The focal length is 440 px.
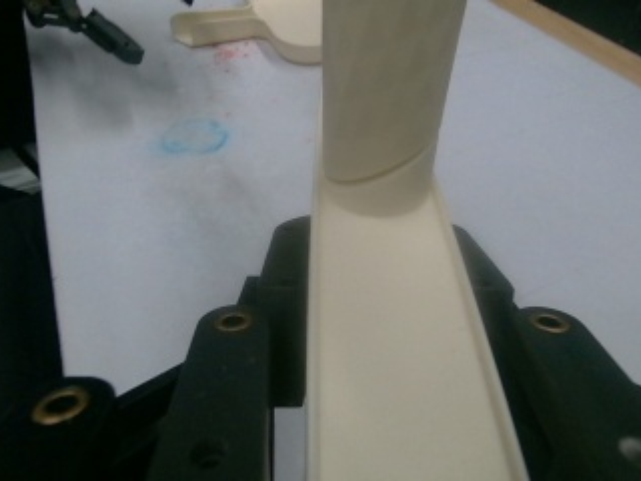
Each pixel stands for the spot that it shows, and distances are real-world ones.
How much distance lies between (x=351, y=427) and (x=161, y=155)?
0.290 meters

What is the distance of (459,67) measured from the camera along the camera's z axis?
409 mm

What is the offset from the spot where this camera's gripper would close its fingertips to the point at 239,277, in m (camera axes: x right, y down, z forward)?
(-0.057, 0.014, 0.133)

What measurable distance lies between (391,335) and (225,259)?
191 mm

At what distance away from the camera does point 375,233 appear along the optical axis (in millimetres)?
90

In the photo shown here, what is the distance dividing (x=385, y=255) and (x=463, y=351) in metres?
0.024

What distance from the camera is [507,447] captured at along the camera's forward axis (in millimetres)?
59

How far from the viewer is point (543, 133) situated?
0.342 meters

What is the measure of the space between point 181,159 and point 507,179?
232 millimetres

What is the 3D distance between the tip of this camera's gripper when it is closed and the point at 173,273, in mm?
165

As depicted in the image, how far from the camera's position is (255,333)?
69mm

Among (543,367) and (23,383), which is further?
(23,383)

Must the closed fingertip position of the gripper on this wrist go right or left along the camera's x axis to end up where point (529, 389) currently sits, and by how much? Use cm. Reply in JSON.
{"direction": "right", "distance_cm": 1.9}

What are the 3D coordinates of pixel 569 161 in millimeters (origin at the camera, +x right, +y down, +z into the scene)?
(187, -59, 319)

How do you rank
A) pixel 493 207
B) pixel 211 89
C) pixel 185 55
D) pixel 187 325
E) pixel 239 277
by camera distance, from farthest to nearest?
1. pixel 185 55
2. pixel 211 89
3. pixel 493 207
4. pixel 239 277
5. pixel 187 325

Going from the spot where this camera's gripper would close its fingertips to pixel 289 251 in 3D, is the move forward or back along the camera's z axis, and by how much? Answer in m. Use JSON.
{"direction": "back", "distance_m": 0.019}

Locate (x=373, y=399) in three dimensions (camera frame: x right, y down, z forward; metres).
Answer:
(0.008, 0.025, 0.067)

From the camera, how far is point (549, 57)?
16.79 inches

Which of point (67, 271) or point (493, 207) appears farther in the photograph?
point (493, 207)

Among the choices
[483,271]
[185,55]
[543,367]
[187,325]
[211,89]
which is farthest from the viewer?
[185,55]

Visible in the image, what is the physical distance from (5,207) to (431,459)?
372mm

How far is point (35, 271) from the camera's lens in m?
0.281

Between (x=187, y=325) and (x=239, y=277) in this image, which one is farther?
(x=239, y=277)

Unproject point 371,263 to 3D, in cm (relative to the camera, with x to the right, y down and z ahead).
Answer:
(1.0, 0.4, 8.5)

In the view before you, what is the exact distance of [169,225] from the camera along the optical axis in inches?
10.62

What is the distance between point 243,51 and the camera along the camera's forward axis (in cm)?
41.7
